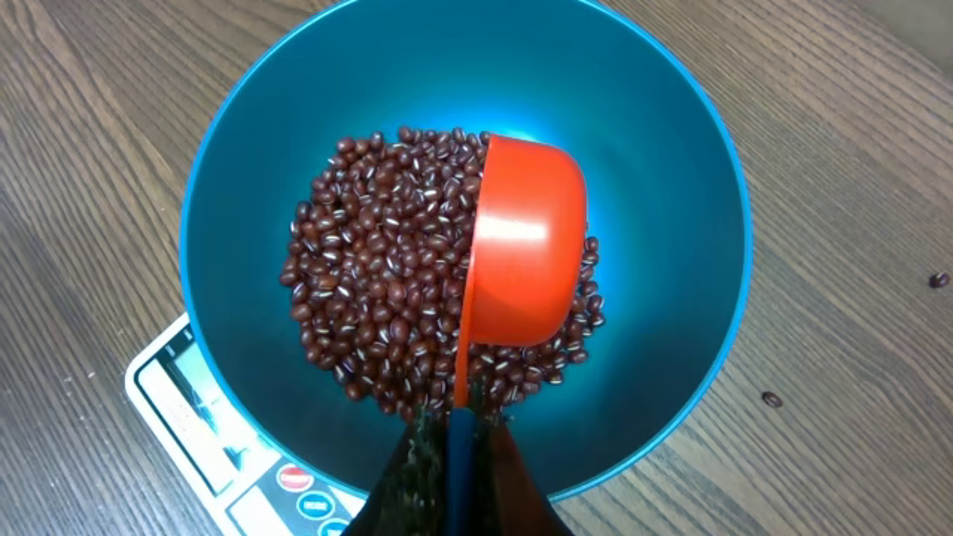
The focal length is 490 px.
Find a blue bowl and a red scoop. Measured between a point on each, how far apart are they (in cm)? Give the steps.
Blue bowl: pixel (672, 194), depth ≈ 17.0 cm
Red scoop: pixel (521, 255), depth ≈ 11.9 cm
Difference across the image ≈ 6.2 cm
Depth difference = 17.0 - 11.9 = 5.1 cm
Distance = √(difference across the image² + depth difference²) = √(6.2² + 5.1²) = 8.0 cm
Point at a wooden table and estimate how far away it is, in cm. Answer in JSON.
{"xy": [834, 358], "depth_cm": 23.3}
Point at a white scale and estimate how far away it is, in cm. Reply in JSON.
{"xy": [195, 402], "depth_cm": 21.2}
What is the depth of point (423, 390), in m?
0.17
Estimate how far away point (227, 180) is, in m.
0.16
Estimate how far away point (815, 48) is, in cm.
28.0
